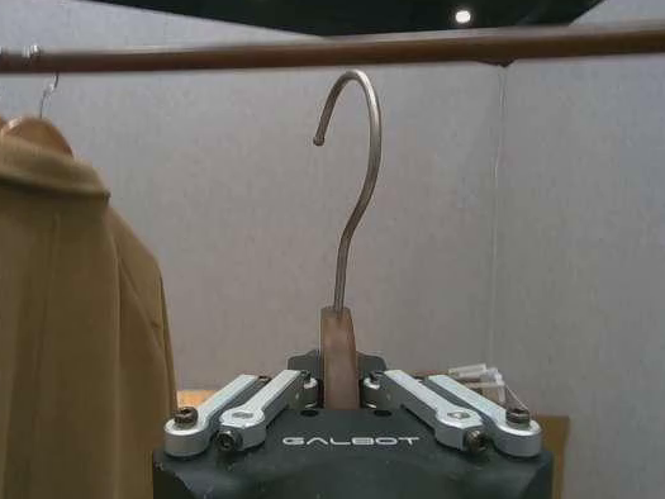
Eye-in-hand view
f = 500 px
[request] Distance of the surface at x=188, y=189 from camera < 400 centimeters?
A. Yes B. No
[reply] A
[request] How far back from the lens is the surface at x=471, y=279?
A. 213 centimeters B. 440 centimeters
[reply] A
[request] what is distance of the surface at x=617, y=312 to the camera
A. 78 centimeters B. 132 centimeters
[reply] B
